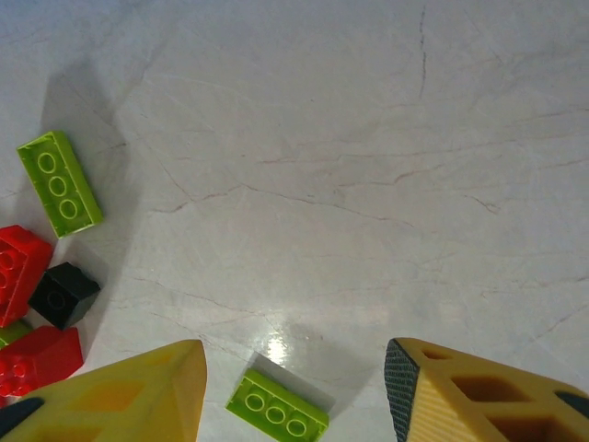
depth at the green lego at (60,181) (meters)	0.24
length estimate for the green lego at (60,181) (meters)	0.06
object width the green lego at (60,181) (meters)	0.03
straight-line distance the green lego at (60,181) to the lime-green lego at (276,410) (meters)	0.21
